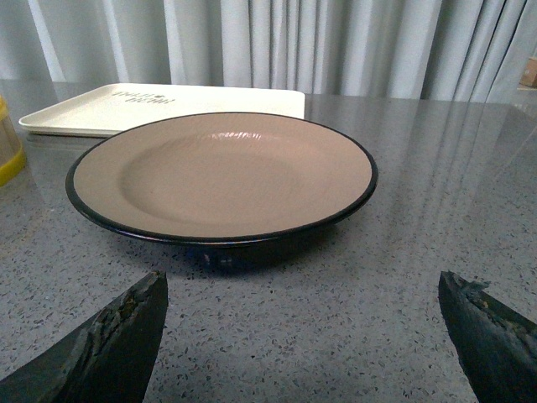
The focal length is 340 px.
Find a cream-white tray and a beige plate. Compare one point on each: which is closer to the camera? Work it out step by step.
Cream-white tray: pixel (114, 108), depth ≈ 55.5 cm
Beige plate: pixel (224, 180), depth ≈ 29.2 cm
Compare the depths: 29.2 < 55.5
Closer to the camera: beige plate
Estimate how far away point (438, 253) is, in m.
0.236
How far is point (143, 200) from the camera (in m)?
0.244
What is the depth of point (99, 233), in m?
0.249
